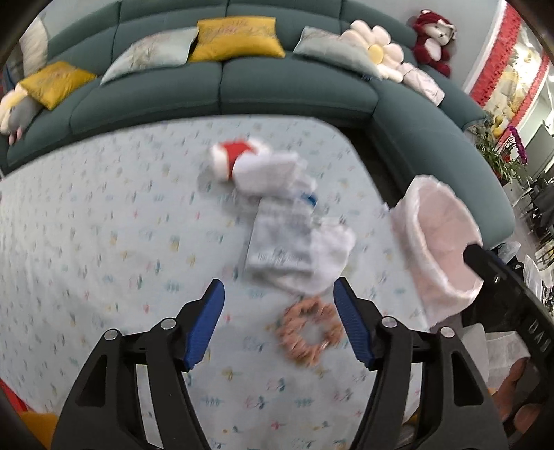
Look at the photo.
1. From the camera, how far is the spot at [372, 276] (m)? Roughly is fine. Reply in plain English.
The range from the camera to the spot at [372, 276] is 0.26 meters.
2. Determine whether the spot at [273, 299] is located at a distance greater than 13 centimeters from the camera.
yes
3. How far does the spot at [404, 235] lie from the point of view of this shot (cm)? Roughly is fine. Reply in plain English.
From where the picture was taken, the spot at [404, 235] is about 29 centimeters away.
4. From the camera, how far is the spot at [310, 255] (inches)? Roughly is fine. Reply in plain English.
Looking through the camera, the spot at [310, 255] is about 9 inches away.
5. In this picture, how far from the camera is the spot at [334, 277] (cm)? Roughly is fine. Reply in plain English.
The spot at [334, 277] is at a depth of 23 centimeters.
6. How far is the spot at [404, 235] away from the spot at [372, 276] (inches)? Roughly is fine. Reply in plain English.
The distance of the spot at [404, 235] from the spot at [372, 276] is about 4 inches.
